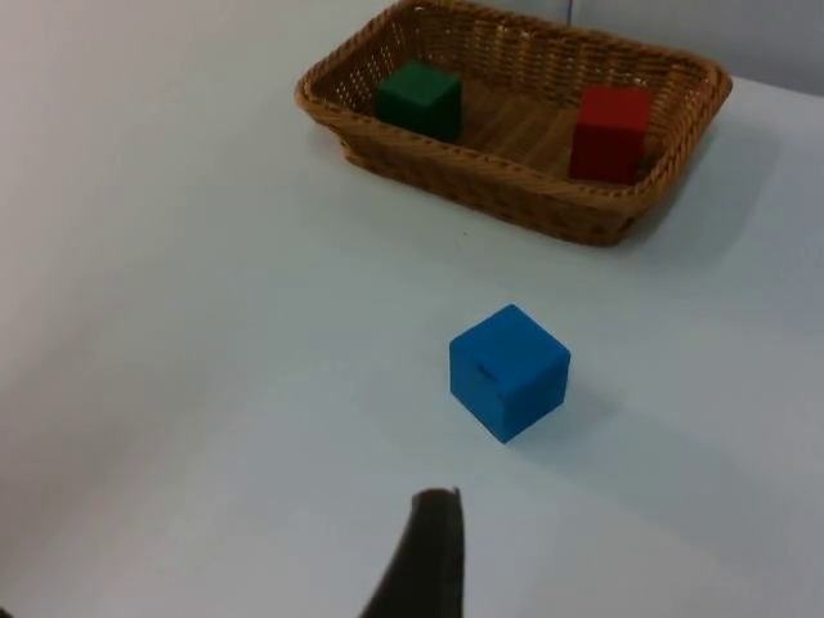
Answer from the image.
Operator: If a crop box centered on the green cube near (419, 97) were slid until it was centered on the red cube near (613, 116), would it slide left or right? Format: JSON
Robot: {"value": "right"}
Operator: If the green cube near (419, 97) shifted slightly right in the frame, would the horizontal distance between the green cube near (419, 97) and the red cube near (613, 116) shrink? Format: JSON
Robot: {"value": "yes"}
